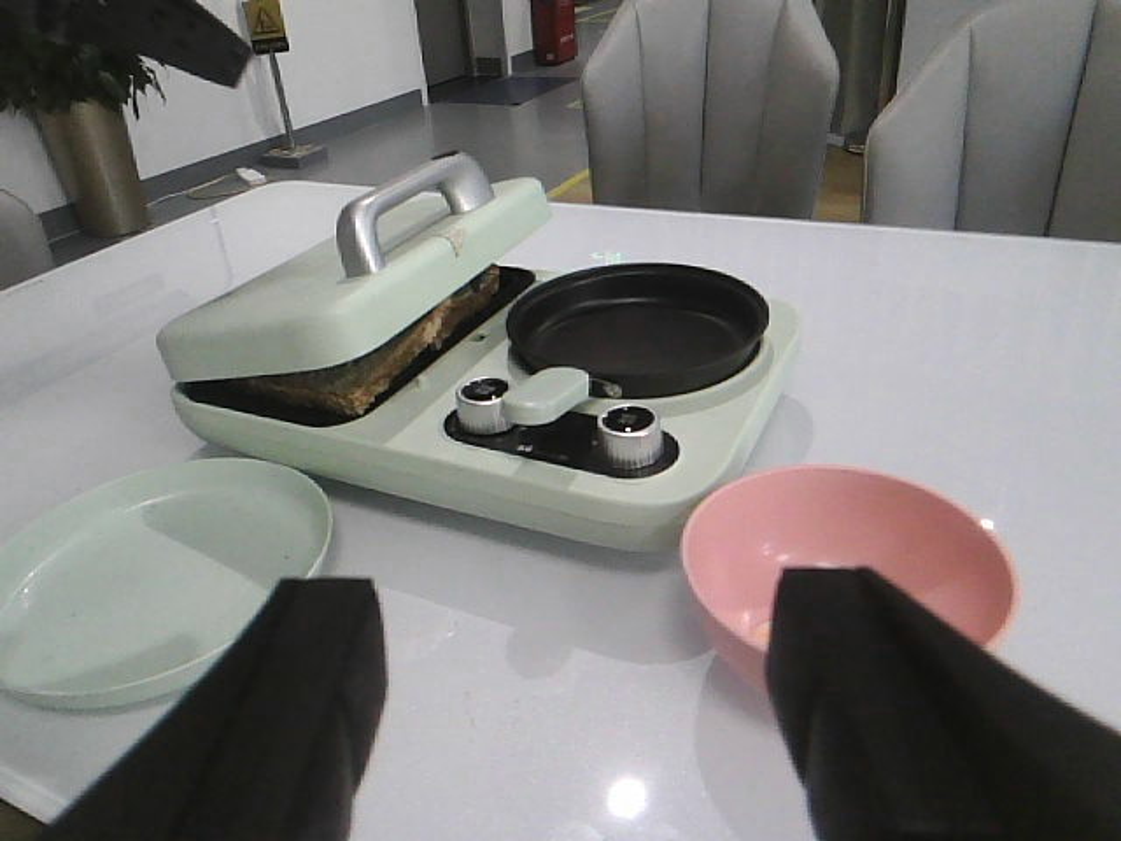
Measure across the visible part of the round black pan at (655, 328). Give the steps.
True size ≈ 15.7 cm
Edges: (508, 330), (764, 330)
Apparent size = 764 - 508 = 256 px
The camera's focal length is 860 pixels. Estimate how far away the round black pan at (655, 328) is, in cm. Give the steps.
Depth = focal length × true size / apparent size = 860 × 15.7 / 256 = 52.7 cm
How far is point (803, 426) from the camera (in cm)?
55.6
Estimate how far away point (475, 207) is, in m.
0.564
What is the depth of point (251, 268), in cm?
89.5
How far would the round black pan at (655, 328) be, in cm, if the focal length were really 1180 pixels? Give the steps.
Depth = focal length × true size / apparent size = 1180 × 15.7 / 256 = 72.4 cm
